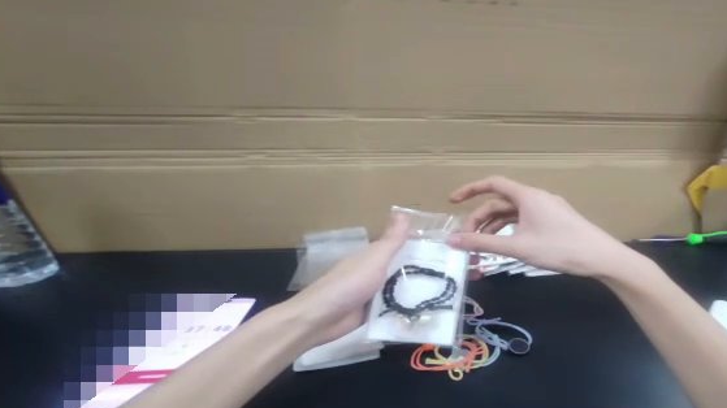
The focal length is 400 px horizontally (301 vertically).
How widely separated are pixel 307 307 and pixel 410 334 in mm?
82

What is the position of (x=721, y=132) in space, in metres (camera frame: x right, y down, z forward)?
(0.503, -0.143, 0.474)

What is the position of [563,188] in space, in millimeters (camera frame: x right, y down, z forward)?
(277, -33, 520)

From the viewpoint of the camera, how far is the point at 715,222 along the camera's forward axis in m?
0.503

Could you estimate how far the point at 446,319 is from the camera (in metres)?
0.298

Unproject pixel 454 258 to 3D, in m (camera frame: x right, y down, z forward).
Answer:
(0.072, 0.058, 0.313)

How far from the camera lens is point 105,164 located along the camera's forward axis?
24.33 inches

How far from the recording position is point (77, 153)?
2.050 feet

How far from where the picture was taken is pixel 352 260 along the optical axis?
1.030 feet

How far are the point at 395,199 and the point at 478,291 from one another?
0.632 ft

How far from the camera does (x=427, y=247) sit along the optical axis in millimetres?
322

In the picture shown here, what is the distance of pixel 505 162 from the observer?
1.705 feet

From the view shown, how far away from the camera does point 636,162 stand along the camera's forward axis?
1.644 ft

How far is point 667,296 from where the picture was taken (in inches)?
8.16
